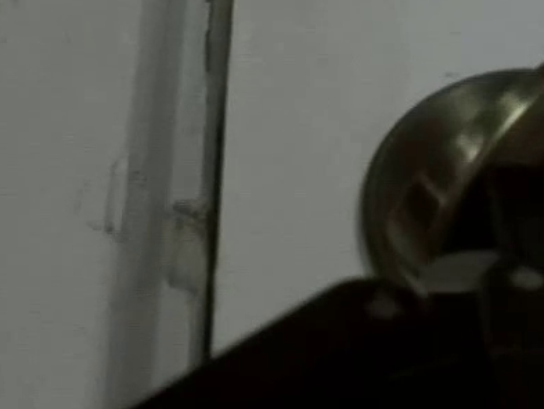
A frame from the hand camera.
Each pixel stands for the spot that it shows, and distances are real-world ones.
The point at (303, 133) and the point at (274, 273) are 33mm apart.
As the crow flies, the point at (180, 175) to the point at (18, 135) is 33mm.
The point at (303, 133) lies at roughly 214mm from the camera.
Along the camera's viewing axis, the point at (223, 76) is 229mm out.
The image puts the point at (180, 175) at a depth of 213mm.
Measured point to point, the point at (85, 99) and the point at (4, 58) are 23mm apart.
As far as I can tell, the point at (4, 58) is 217mm from the camera.
